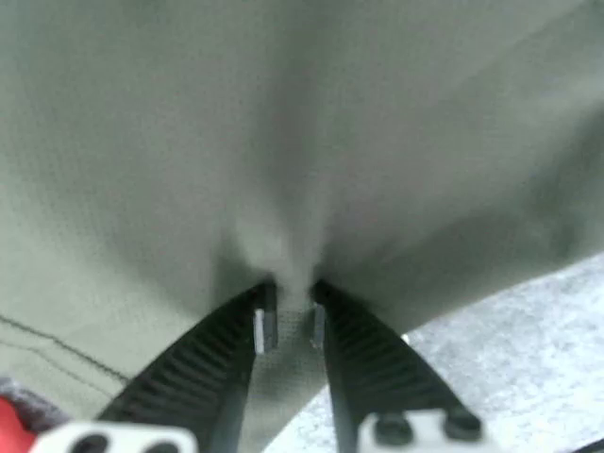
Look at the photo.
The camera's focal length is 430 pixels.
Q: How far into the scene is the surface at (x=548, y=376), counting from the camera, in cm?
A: 16.3 cm
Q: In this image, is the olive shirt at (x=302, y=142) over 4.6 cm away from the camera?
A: yes
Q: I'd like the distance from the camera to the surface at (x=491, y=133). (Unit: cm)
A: 9.7 cm
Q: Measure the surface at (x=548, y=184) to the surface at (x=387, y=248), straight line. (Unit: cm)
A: 4.2 cm
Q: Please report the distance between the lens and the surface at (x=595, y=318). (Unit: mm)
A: 143 mm
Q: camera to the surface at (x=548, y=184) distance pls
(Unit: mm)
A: 105 mm
